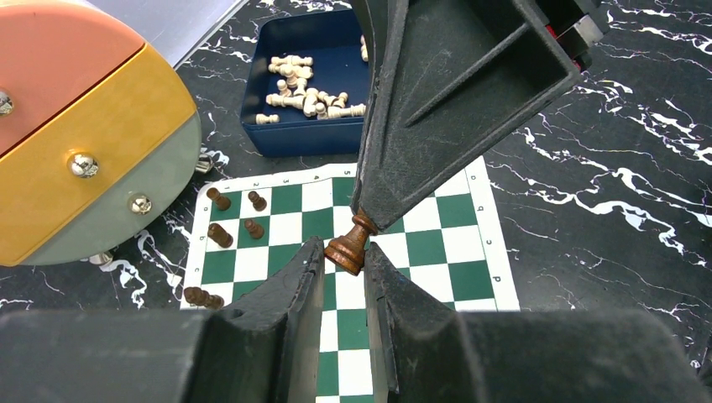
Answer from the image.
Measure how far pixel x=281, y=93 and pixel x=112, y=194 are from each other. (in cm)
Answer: 23.5 centimetres.
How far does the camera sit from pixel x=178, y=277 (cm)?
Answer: 39.6 centimetres.
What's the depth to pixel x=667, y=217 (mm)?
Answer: 341 millimetres.
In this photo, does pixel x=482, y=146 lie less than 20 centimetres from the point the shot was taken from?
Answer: Yes.
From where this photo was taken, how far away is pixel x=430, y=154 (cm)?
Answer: 12.3 centimetres.
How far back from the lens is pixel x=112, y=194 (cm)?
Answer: 35.0 centimetres.
